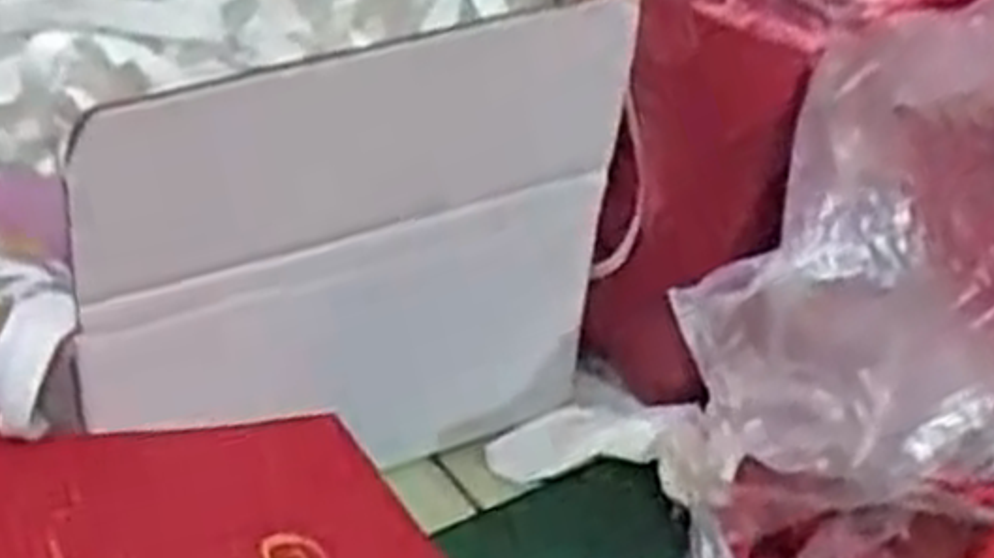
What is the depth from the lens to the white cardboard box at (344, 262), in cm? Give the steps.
Edge pixels: (67, 222), (600, 222)
Real size across the view ≈ 17.2 cm
Apparent size = 600 - 67 = 533 px
Focal length ≈ 1470 px
Distance from the camera = focal length × real size / apparent size = 1470 × 17.2 / 533 = 47.4 cm
